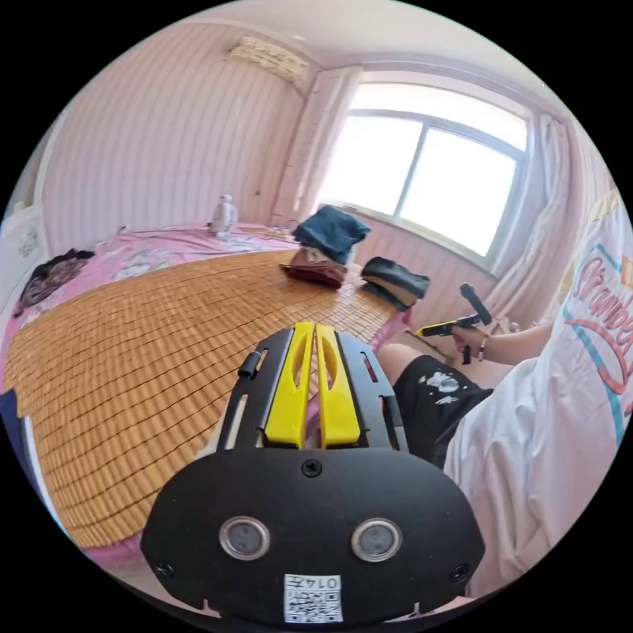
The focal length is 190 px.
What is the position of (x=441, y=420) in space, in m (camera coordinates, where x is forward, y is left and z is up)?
(0.236, -0.198, -0.156)

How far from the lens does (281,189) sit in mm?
1834

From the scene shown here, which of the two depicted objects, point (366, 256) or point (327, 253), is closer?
point (327, 253)

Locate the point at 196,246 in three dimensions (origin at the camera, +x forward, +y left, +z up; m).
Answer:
(0.855, 0.680, 0.426)

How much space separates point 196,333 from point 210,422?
0.228 meters

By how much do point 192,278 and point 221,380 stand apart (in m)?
0.474

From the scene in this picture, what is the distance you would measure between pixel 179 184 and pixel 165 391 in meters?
1.792

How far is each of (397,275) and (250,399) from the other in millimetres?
845

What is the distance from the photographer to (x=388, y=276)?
794 mm

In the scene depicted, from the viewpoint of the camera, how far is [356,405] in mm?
71

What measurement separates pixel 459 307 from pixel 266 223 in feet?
7.385

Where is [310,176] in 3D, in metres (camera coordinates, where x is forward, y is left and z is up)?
(1.514, 0.078, 1.462)

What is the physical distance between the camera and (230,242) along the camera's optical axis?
1026 mm

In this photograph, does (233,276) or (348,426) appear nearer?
(348,426)

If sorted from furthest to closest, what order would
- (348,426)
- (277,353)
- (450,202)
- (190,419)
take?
1. (450,202)
2. (190,419)
3. (277,353)
4. (348,426)

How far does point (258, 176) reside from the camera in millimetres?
1574

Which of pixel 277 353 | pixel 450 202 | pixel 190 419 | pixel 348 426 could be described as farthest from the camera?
pixel 450 202

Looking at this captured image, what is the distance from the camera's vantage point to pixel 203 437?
0.219 meters

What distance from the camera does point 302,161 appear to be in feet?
5.117

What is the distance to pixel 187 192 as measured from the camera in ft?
3.796

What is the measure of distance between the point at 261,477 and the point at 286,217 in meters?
2.303

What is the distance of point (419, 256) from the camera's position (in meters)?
1.389

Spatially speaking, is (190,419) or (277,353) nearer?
(277,353)
